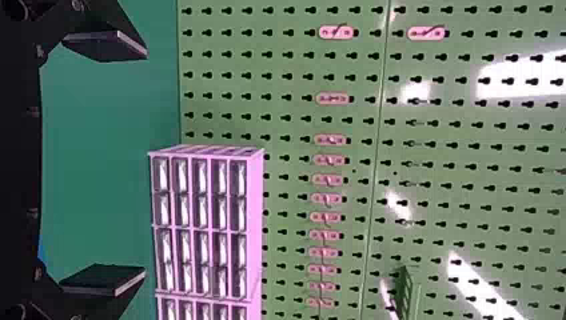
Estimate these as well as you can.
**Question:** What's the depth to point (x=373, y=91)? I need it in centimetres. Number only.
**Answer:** 67.1

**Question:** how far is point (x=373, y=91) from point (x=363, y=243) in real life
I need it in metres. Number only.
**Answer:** 0.380

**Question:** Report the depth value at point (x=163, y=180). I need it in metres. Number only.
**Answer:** 0.596

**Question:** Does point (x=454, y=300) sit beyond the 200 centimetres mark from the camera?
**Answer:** No

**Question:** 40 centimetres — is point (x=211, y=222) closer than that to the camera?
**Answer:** No

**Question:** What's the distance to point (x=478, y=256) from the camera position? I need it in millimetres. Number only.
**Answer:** 712

